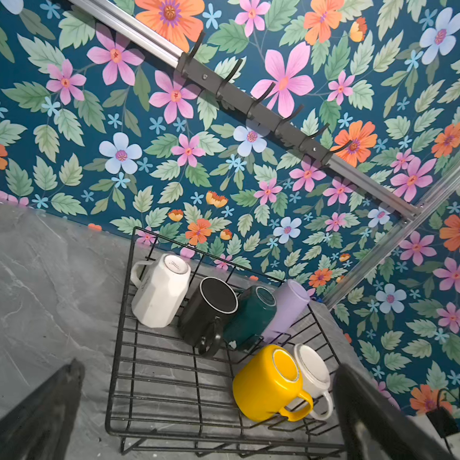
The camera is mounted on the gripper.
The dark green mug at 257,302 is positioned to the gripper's right.
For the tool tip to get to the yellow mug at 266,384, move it 3.7 inches right, 11.1 inches down and 7.5 inches forward.
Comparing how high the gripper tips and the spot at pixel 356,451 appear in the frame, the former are higher.
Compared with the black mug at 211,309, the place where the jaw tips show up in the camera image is lower.
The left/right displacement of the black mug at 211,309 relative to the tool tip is 0.4 inches right.
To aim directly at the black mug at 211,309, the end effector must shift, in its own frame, down.
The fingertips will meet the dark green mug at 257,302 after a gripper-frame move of 3.9 inches right, 9.4 inches down and 12.4 inches forward.
